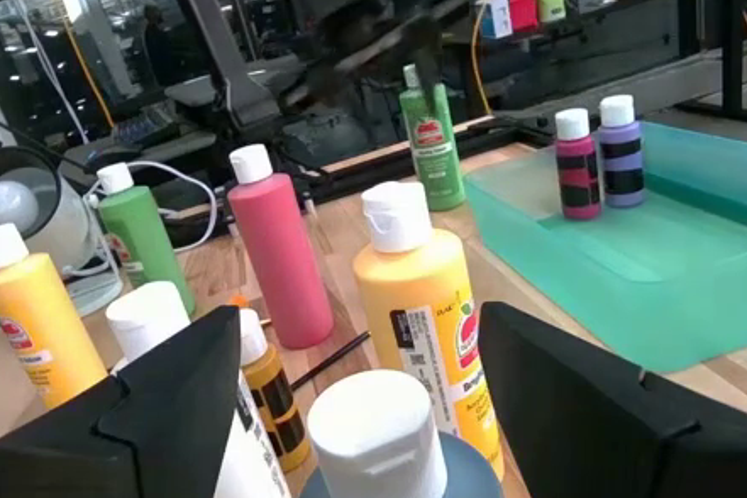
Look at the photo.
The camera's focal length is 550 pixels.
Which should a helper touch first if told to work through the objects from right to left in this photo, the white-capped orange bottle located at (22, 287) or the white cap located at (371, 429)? the white cap
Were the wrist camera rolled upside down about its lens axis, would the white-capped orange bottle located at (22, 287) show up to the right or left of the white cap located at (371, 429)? right
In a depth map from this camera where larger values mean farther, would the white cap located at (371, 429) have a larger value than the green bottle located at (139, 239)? no
